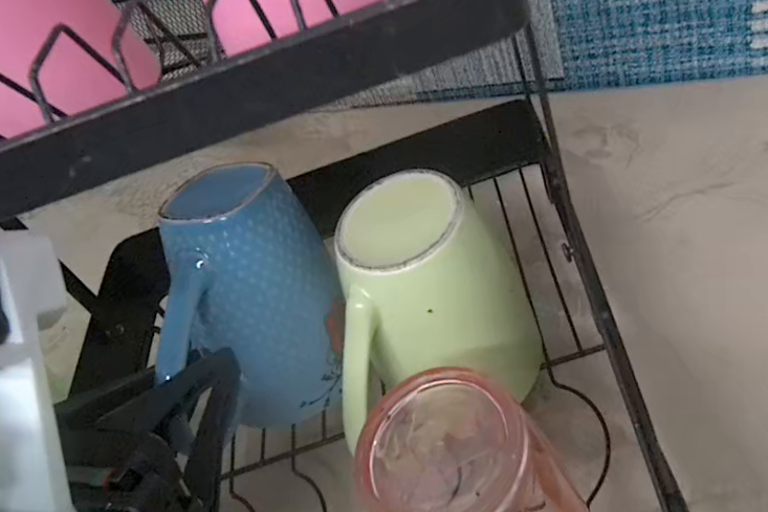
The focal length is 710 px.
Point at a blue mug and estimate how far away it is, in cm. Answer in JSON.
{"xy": [253, 299], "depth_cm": 32.9}
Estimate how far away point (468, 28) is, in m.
0.17
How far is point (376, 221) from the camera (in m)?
0.32
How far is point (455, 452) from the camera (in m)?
0.25
